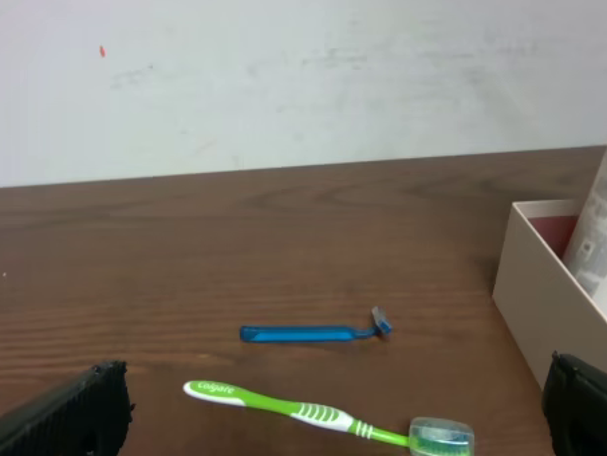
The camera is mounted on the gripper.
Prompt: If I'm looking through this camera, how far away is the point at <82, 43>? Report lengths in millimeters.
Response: 518 mm

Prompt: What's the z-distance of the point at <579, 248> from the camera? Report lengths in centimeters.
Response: 27.7 cm

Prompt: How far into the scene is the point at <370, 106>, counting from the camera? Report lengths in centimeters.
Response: 57.4 cm

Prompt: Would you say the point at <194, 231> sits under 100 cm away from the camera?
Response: Yes

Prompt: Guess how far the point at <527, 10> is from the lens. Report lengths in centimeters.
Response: 51.9 cm

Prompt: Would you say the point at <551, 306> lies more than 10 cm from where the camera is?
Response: Yes

